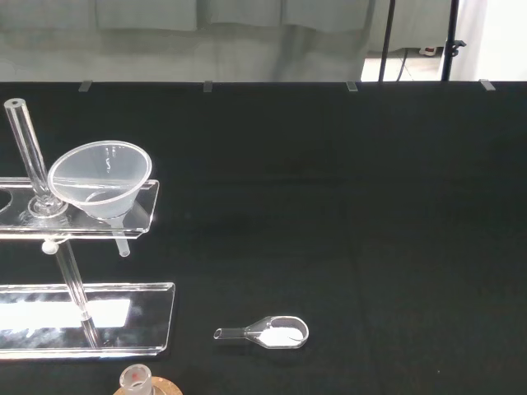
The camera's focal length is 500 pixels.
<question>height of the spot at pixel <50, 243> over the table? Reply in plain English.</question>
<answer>Relative to the table, the height of the spot at pixel <50, 243> is 150 mm.</answer>
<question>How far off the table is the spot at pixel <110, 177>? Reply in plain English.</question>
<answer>The spot at pixel <110, 177> is 187 mm above the table.</answer>
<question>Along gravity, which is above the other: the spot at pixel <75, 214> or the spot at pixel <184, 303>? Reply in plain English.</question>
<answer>The one that's higher is the spot at pixel <75, 214>.</answer>
